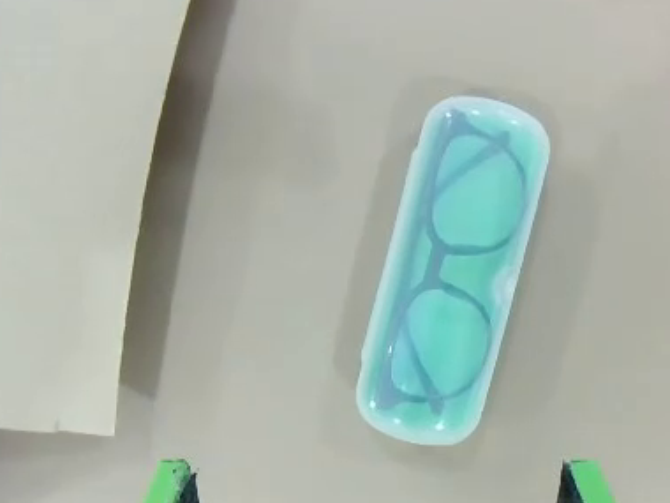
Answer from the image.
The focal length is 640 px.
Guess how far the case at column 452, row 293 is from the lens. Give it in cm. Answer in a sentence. The estimated depth of the case at column 452, row 293 from the camera is 29.4 cm.
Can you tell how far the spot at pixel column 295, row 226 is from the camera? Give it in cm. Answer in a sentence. The spot at pixel column 295, row 226 is at a depth of 31.8 cm.
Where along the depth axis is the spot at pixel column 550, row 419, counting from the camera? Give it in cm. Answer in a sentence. The scene depth at the spot at pixel column 550, row 419 is 30.3 cm.
